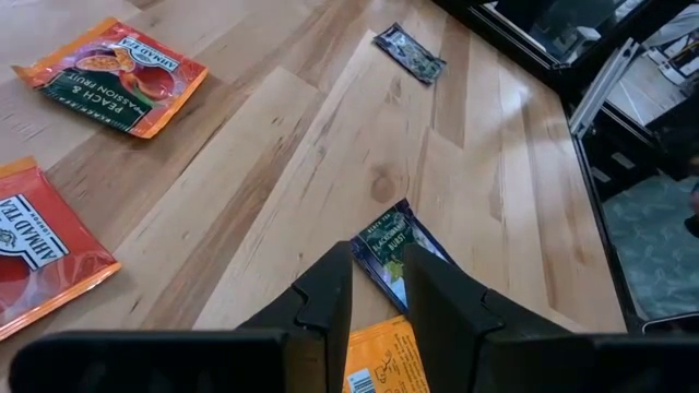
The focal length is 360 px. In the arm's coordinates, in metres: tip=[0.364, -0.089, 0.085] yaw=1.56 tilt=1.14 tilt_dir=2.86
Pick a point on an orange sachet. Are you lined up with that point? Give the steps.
Orange sachet: pixel (57, 262)
Where the gripper would land if it went straight down: (286, 342)
Error right in the image ~ -0.097 m
Error up in the image ~ 0.013 m
Image right, in the arm's axes = (cos(yaw), sin(yaw)) = (cos(1.56), sin(1.56)) = (0.011, 1.000)
Image up, in the arm's axes = (-sin(yaw), cos(yaw)) = (-1.000, 0.011)
Move = error right * image right + error up * image up = -0.097 * (0.011, 1.000) + 0.013 * (-1.000, 0.011) = (-0.014, -0.097) m
Goal = tip + move = (0.364, -0.089) + (-0.014, -0.097) = (0.350, -0.186) m
Length of the move = sqrt((-0.014)**2 + (-0.097)**2) = 0.098 m
Lined up (within 0.02 m)? 0.098 >= 0.02, so no
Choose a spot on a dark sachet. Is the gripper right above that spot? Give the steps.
Dark sachet: pixel (426, 66)
Where the gripper would land if it went straight down: (286, 342)
Error right in the image ~ 0.111 m
Error up in the image ~ 0.307 m
Image right, in the arm's axes = (cos(yaw), sin(yaw)) = (cos(1.56), sin(1.56)) = (0.011, 1.000)
Image up, in the arm's axes = (-sin(yaw), cos(yaw)) = (-1.000, 0.011)
Move = error right * image right + error up * image up = 0.111 * (0.011, 1.000) + 0.307 * (-1.000, 0.011) = (-0.306, 0.114) m
Goal = tip + move = (0.364, -0.089) + (-0.306, 0.114) = (0.058, 0.025) m
Length of the move = sqrt((-0.306)**2 + 0.114**2) = 0.327 m
Lined up (within 0.02 m)? 0.327 >= 0.02, so no
